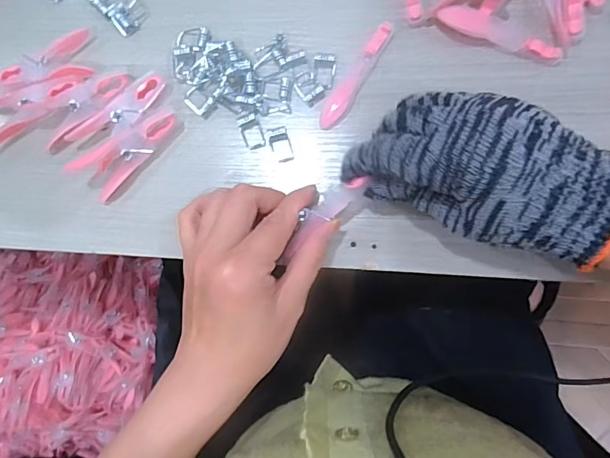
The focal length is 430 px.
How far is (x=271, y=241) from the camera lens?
23.8 cm

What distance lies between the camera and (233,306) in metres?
0.230

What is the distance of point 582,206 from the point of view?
21.2cm

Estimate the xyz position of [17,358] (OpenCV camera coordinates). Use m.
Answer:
(-0.445, 0.201, 0.644)

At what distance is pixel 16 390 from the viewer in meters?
0.640

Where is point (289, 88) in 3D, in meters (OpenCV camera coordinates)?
(-0.011, -0.095, 0.295)

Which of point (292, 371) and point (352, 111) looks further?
point (292, 371)

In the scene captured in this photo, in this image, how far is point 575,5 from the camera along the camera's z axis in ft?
0.911

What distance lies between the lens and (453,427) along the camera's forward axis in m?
0.265

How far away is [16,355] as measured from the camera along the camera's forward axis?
644mm

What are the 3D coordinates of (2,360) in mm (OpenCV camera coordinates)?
(-476, 207, 651)

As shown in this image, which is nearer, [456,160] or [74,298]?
[456,160]

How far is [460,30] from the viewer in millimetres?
286

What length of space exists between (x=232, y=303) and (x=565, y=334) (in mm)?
914

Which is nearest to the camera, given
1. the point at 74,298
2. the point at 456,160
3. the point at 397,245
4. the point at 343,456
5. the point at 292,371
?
the point at 456,160

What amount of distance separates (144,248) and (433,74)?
22.9 cm

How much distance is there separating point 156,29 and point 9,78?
11.5 cm

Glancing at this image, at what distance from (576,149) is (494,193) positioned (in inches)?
1.85

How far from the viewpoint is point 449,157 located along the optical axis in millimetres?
214

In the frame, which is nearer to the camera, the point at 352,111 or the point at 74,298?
the point at 352,111

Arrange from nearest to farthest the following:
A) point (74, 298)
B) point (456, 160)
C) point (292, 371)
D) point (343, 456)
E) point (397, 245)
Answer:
point (456, 160)
point (343, 456)
point (397, 245)
point (292, 371)
point (74, 298)

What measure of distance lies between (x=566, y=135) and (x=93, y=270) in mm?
669

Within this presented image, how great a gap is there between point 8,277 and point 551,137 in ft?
2.508
